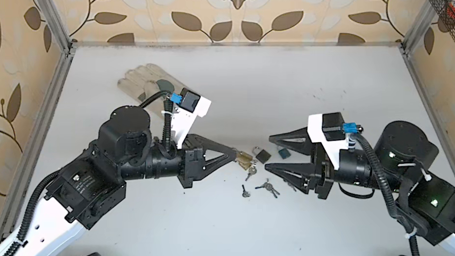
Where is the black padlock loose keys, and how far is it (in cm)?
(268, 185), 90.7 cm
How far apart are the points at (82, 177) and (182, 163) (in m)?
0.147
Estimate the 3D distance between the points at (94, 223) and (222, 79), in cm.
69.5
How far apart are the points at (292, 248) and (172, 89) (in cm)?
54.9
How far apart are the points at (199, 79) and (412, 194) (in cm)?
72.4
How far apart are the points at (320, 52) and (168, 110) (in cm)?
80.7
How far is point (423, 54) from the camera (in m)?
1.195
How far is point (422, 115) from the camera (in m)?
1.056
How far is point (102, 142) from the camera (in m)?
0.500
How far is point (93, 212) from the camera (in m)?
0.482
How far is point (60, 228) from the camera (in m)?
0.452
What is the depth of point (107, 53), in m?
1.238
